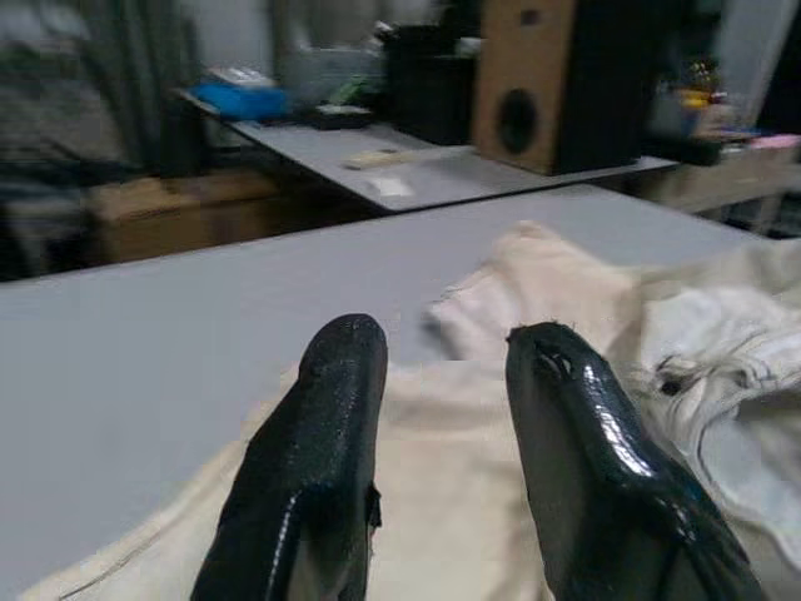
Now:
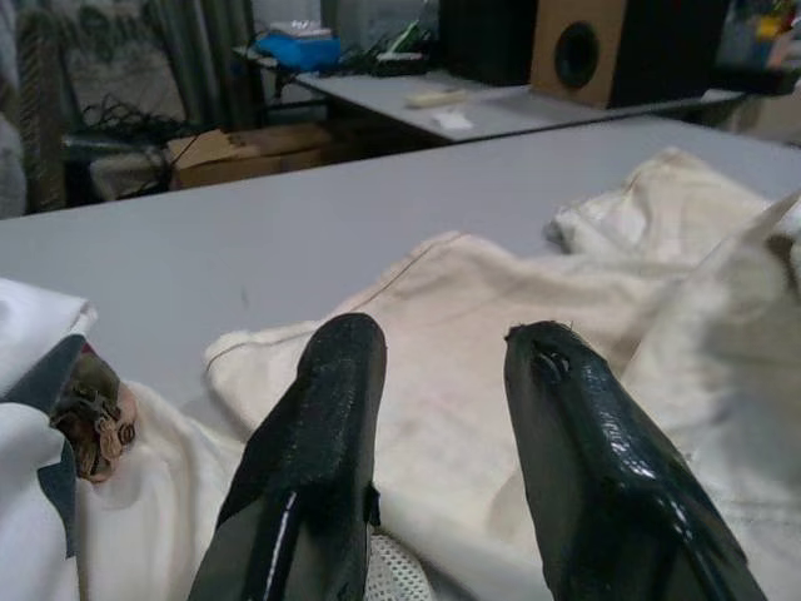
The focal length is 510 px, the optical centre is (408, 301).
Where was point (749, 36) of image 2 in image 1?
[677, 107]
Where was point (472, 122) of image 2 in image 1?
[411, 188]
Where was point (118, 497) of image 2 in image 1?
out of view
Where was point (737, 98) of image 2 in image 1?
[668, 166]
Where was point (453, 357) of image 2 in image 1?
hidden
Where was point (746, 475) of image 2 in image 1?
out of view
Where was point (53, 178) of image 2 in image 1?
out of view
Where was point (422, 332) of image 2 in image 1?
hidden
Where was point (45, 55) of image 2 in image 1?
out of view
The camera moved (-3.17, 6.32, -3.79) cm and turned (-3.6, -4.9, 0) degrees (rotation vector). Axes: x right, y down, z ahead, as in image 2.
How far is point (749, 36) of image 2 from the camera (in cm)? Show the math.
In image 1: (677, 107)
Lens distortion: small
Without the rotation = (677, 107) rotated by (3.6, 4.9, 0) degrees = (744, 58)
Shift in y = 58 - 36 = 22 px
Pixels from centre = 58 - 301 = -243 px
Depth = (focal length · move down - pixels from centre · move ahead) / shift = (510 · 6.32 - (-243) · (-3.79)) / 22 = (3223.2 - 920.97) / 22 = 2302.23 / 22 = 104.6 cm
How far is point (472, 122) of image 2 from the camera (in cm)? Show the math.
In image 1: (411, 188)
Lens distortion: small
Without the rotation = (411, 188) rotated by (3.6, 4.9, 0) degrees = (455, 153)
Shift in y = 153 - 122 = 31 px
Pixels from centre = 153 - 301 = -148 px
Depth = (focal length · move down - pixels from centre · move ahead) / shift = (510 · 6.32 - (-148) · (-3.79)) / 31 = (3223.2 - 560.92) / 31 = 2662.28 / 31 = 85.9 cm
